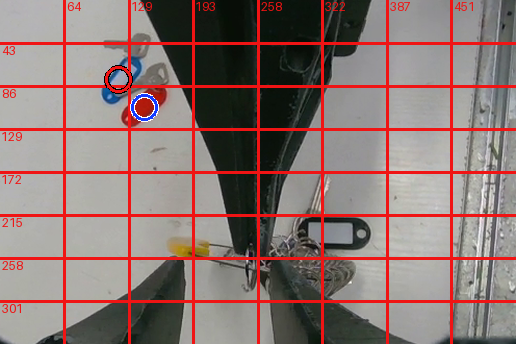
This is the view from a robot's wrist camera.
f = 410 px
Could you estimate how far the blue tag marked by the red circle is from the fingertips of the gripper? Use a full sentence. The blue tag marked by the red circle is located 0.285 m from the end effector's fingertips.
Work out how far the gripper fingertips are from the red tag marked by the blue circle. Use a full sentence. From the end effector fingertips to the red tag marked by the blue circle it is 0.250 m.
